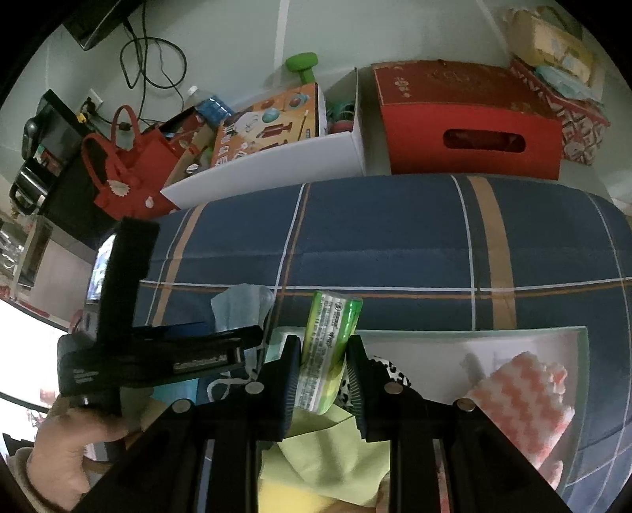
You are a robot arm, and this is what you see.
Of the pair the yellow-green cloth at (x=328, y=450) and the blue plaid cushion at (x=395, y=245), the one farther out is the blue plaid cushion.
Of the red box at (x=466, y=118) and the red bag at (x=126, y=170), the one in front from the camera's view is the red box.
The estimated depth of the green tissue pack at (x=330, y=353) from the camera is 114 mm.
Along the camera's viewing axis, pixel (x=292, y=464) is 121 mm out.
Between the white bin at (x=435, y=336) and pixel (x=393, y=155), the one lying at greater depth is pixel (x=393, y=155).
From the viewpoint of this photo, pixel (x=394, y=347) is 191 mm away.
